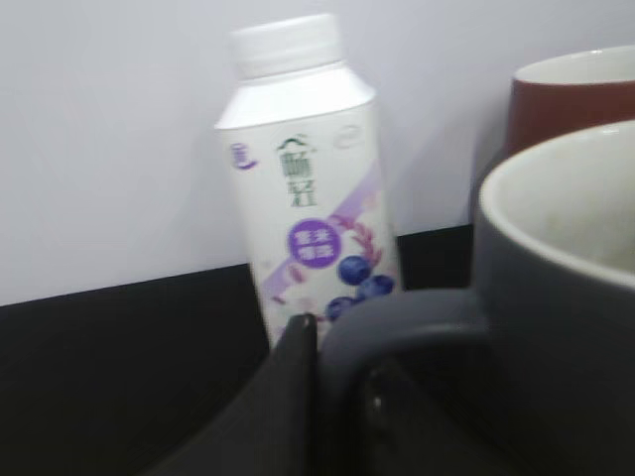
Q: How far into the scene is point (x=7, y=319), counting from the camera in millimetres?
A: 261 mm
Q: Compute the depth of point (x=468, y=244) in camera coordinates. In millimetres, please.
A: 241 mm
Q: which of point (x=465, y=248) and point (x=136, y=449) does the camera see from farther away
A: point (x=465, y=248)
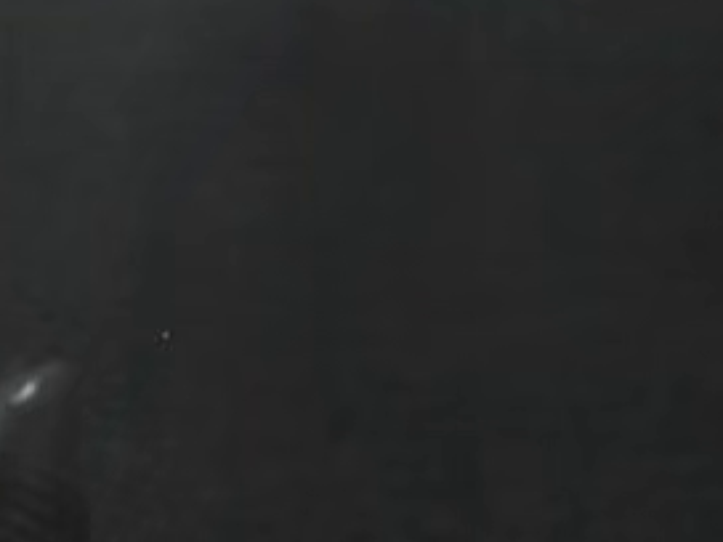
Q: How far into the scene is point (x=556, y=35), counting from the camera in millimetres?
A: 385 mm
Q: Compute the depth of point (x=607, y=471) in camera coordinates. In millimetres, please.
A: 305 mm
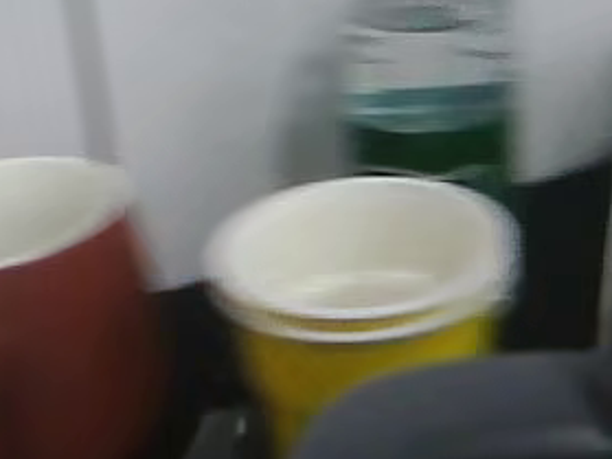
Q: How far into the scene is point (x=77, y=148), counting from the camera in millimetres?
A: 380 mm
Q: Compute the depth of point (x=527, y=161) in camera coordinates. In millimetres, please.
A: 467 mm
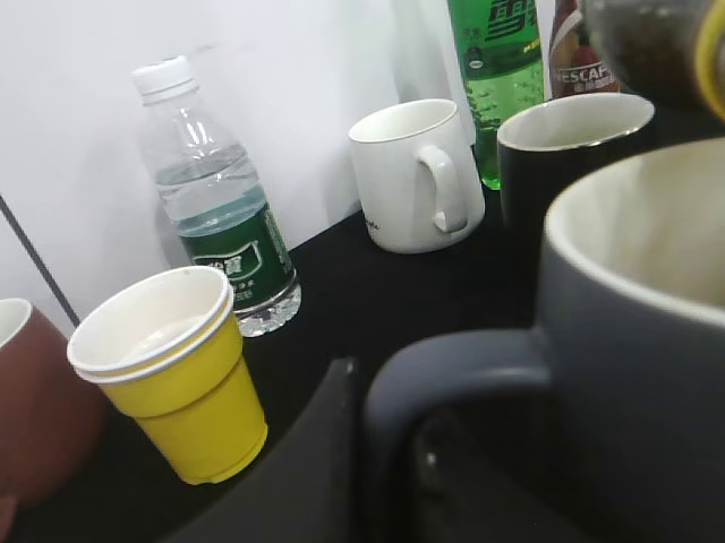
Q: How far into the scene is point (x=553, y=82), counting from the camera in millimetres?
A: 470 mm
Q: Compute the depth of point (x=348, y=196) in camera coordinates. In millimetres, please.
A: 468 mm
